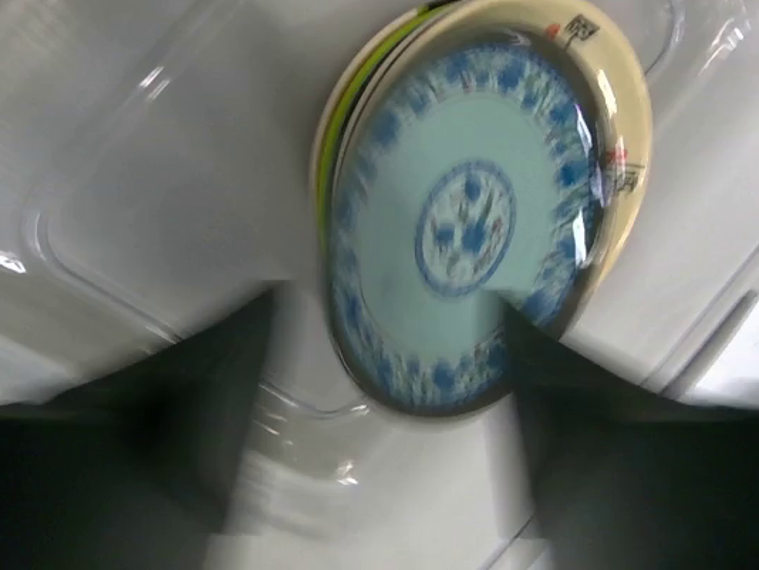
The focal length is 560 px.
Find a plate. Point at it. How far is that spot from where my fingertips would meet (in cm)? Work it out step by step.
Where the fingertips would meet: pixel (383, 296), depth ~ 14.9 cm
Plate: pixel (465, 201), depth ~ 21.3 cm
Ahead = object depth - fingertip depth = 21.3 - 14.9 = 6.4 cm
Right of the fingertips ~ 2.8 cm
Down from the fingertips ~ -2.9 cm
Total distance = sqrt(ahead**2 + right**2 + down**2) = sqrt(6.4**2 + 2.8**2 + (-2.9)**2) = 7.6 cm
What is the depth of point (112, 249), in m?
0.217
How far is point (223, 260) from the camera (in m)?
0.239
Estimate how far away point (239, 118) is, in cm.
22.1
